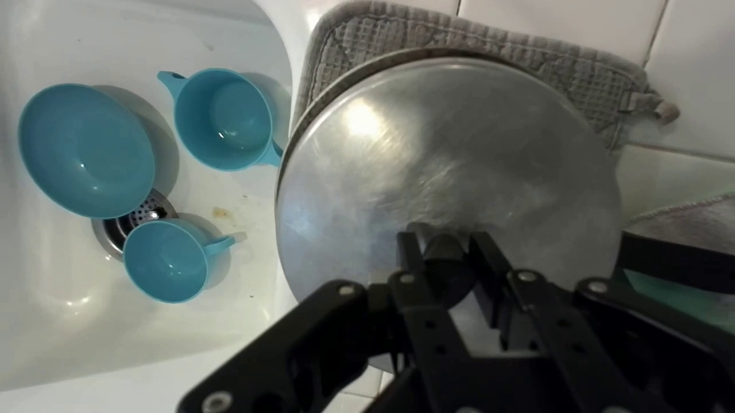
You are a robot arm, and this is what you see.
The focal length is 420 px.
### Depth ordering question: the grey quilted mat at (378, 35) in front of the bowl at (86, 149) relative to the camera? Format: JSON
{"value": true}

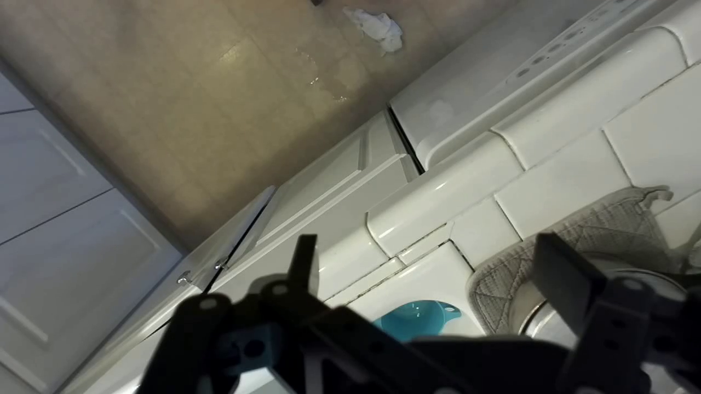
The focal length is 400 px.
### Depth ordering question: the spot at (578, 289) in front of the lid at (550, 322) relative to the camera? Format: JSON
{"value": true}

